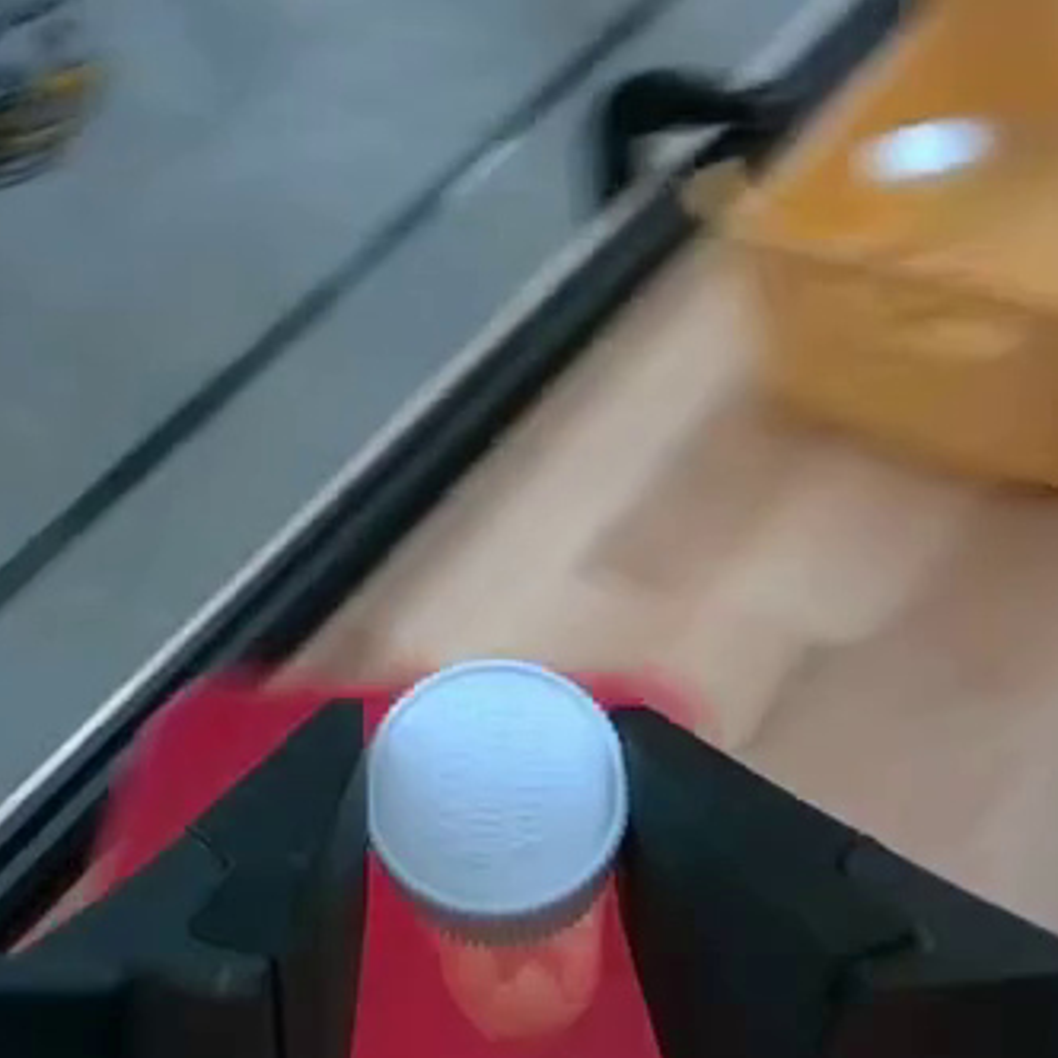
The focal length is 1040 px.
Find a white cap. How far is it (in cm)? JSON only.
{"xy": [498, 791], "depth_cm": 9.5}
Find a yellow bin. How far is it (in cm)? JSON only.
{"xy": [1008, 301], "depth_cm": 24.5}
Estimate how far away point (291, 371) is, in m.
1.730
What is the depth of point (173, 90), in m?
2.531
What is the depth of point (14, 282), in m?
2.153
